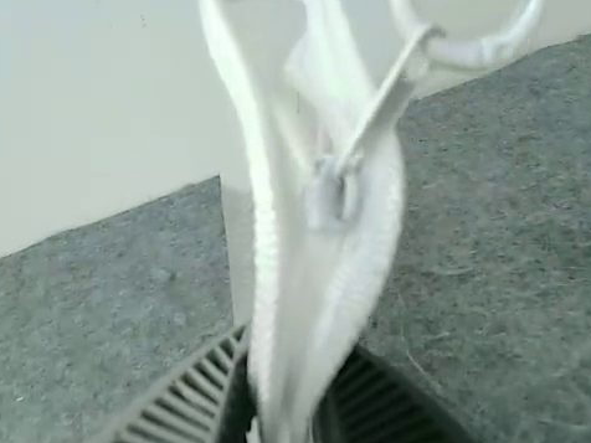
**depth of pixel (32, 0)
(Unit: m) Digits only.**
0.37

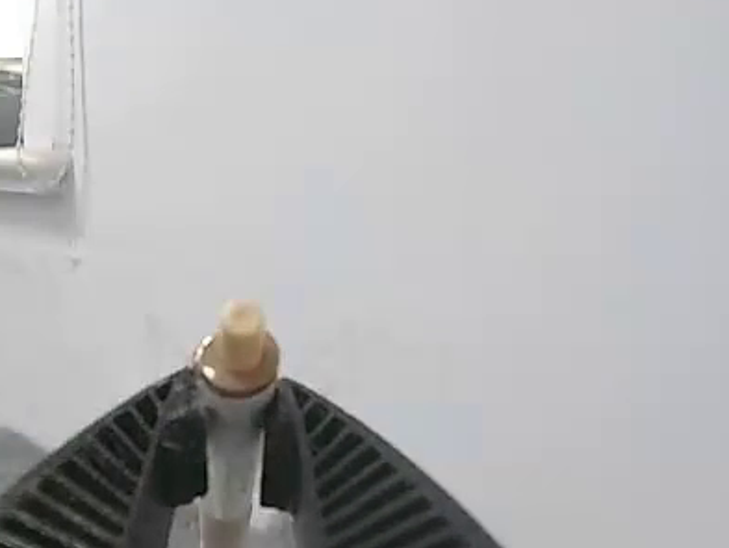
**depth of pixel (23, 287)
(Unit: m) Digits only.**
0.77

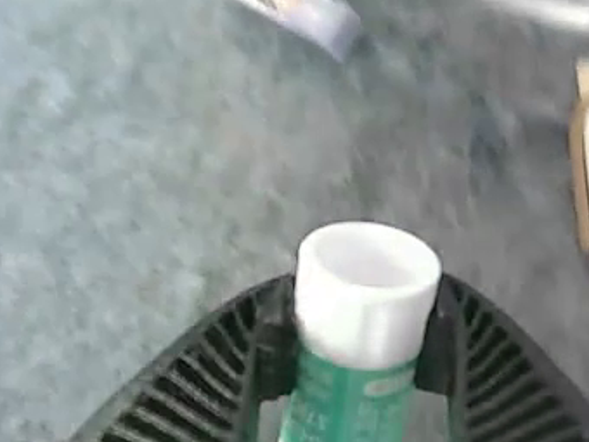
**depth of pixel (182, 432)
(Unit: m) Digits only.**
0.10

